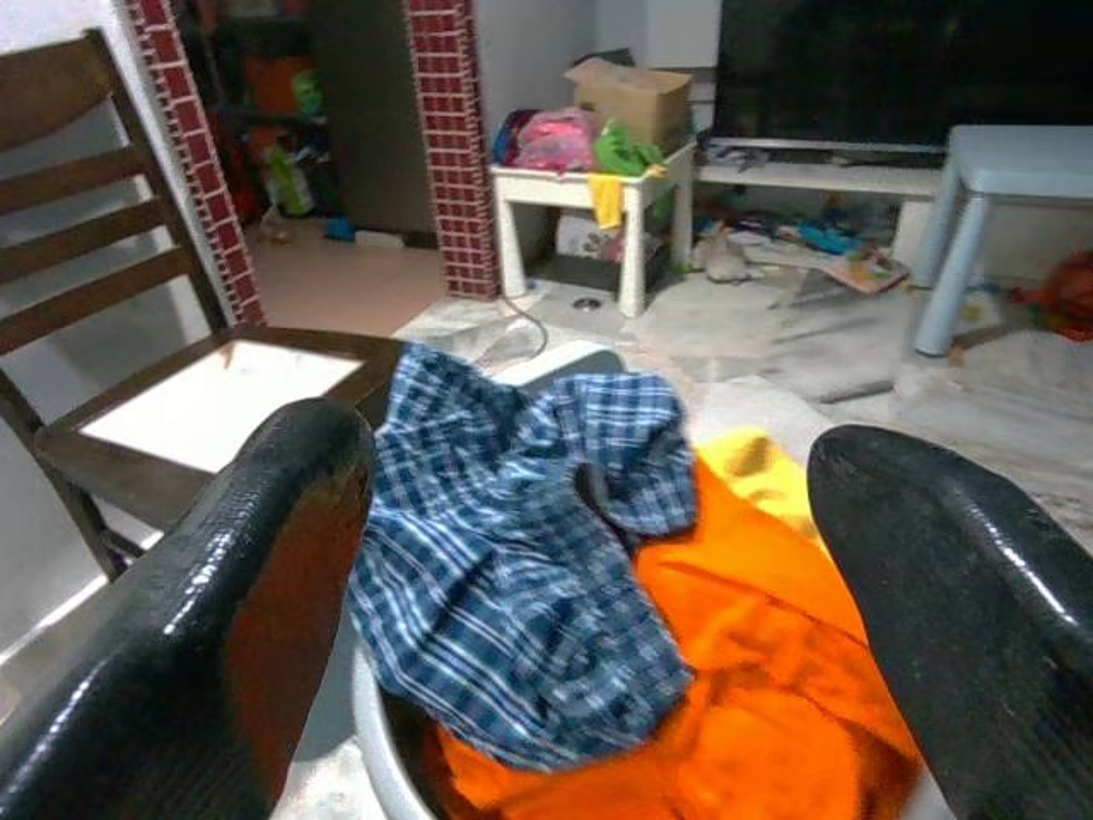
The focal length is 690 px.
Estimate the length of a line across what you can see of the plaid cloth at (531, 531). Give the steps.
Real size: about 22.8 cm
Edges: (504, 760), (549, 391)
Size in the image = sqrt((549 - 504)^2 + (760 - 391)^2) = 372 px
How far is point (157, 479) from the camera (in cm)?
81.7
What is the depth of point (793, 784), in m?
0.36
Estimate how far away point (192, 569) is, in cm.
6.0
